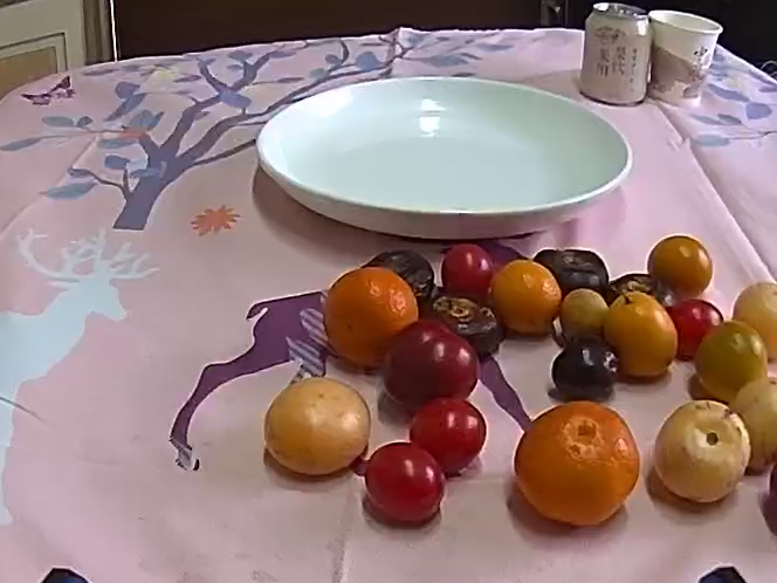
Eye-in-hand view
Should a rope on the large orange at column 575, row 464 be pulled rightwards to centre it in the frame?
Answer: No
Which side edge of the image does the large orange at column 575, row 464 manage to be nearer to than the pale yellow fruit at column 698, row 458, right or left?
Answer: Left
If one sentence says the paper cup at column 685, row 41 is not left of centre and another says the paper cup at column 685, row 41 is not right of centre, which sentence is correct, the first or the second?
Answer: The first
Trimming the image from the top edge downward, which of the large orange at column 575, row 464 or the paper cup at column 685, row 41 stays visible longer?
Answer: The large orange
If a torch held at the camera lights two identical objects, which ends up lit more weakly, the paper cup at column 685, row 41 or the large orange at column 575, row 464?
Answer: The paper cup
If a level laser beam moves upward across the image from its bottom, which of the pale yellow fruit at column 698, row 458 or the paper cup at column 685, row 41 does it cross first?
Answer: The pale yellow fruit
